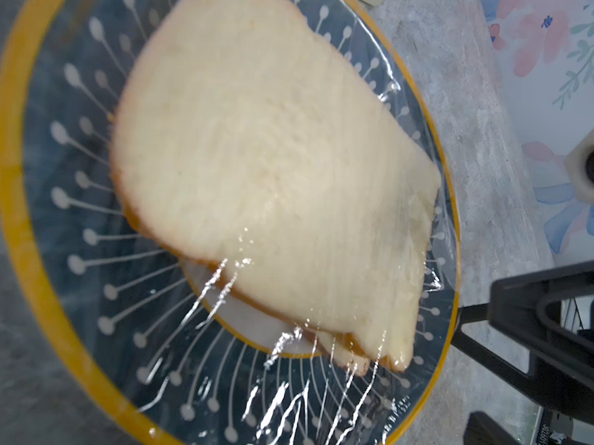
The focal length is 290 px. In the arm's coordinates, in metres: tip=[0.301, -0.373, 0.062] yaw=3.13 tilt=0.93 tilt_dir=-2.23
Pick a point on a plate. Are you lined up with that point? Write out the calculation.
Plate: pixel (7, 149)
Where the gripper would land if lowered vertically: (306, 413)
Offset right in the image ≈ -0.086 m
Offset up in the image ≈ 0.066 m
Image right, in the arm's axes = (cos(yaw), sin(yaw)) = (cos(3.13), sin(3.13)) = (-1.000, 0.012)
Image up, in the arm's axes = (-sin(yaw), cos(yaw)) = (-0.012, -1.000)
Move = offset right · image right + offset up · image up = -0.086 · (-1.000, 0.012) + 0.066 · (-0.012, -1.000) = (0.085, -0.067) m
Target = tip + move = (0.301, -0.373) + (0.085, -0.067) = (0.386, -0.440) m
Length of the move = √(0.085² + (-0.067)²) = 0.108 m
Lined up (within 0.02 m)? 0.108 ≥ 0.02, so no
